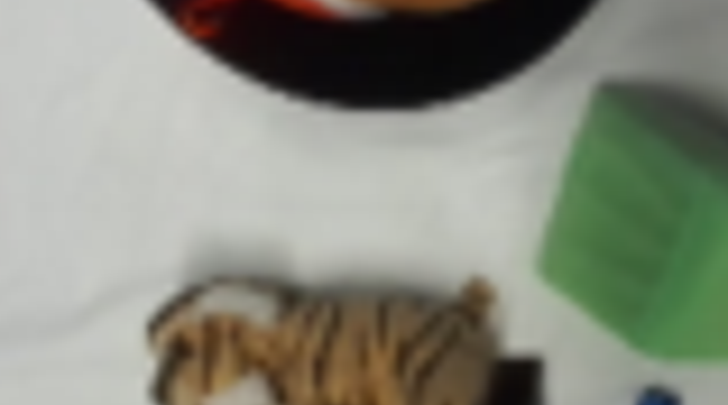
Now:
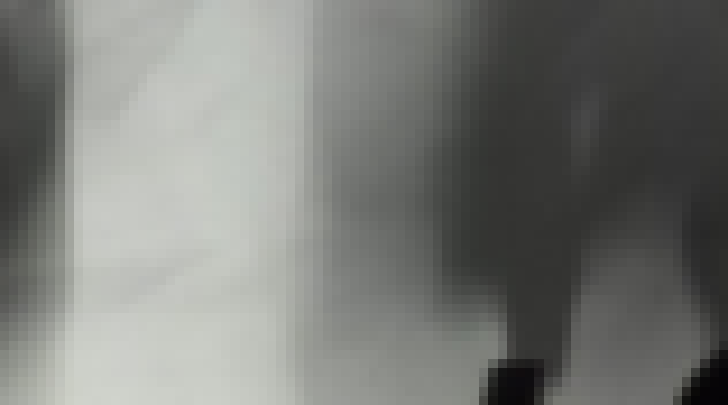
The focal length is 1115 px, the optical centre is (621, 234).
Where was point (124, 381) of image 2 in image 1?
out of view
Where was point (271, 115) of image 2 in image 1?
out of view
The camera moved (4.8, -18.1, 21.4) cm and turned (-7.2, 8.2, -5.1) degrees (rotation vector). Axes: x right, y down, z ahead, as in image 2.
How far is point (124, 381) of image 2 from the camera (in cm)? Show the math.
Match in image 1: out of view, so can't triangulate
Depth: about 16.6 cm
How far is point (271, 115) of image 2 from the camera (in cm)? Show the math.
Match in image 1: out of view, so can't triangulate
Depth: about 14.8 cm
